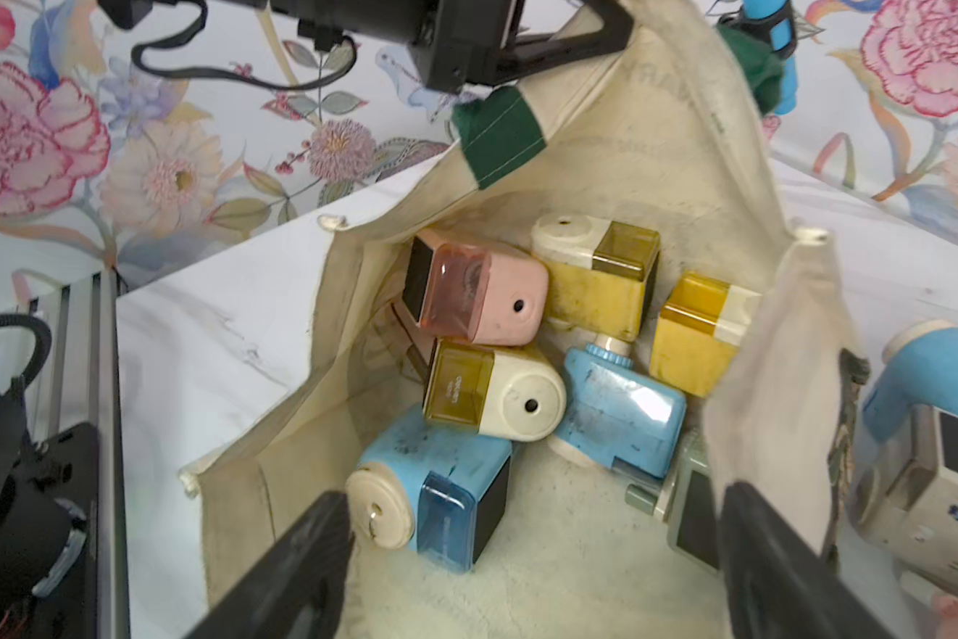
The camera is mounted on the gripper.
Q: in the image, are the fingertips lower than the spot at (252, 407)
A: Yes.
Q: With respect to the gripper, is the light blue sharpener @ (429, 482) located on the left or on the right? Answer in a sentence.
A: Relative to the gripper, the light blue sharpener @ (429, 482) is on the left.
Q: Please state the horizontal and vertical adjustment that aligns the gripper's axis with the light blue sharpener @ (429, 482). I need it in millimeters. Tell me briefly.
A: Shift 58 mm to the left and 152 mm down.
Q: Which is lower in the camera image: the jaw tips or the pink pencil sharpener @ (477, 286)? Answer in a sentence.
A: In the camera image, the jaw tips appear lower than the pink pencil sharpener @ (477, 286).
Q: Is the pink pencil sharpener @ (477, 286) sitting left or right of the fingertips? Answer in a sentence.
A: Relative to the end effector, the pink pencil sharpener @ (477, 286) falls on the left.
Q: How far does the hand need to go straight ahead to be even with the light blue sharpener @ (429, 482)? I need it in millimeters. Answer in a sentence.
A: To be level with the light blue sharpener @ (429, 482), the gripper must still advance 133 mm.
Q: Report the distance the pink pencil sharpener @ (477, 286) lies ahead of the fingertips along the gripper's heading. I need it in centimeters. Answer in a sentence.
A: Measured along the approach axis, the fingertips are short of the pink pencil sharpener @ (477, 286) by 20.0 cm.
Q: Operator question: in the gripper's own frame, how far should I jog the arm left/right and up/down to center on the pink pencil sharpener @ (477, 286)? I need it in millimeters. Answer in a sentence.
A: Move the gripper 33 mm to the left and 68 mm down.
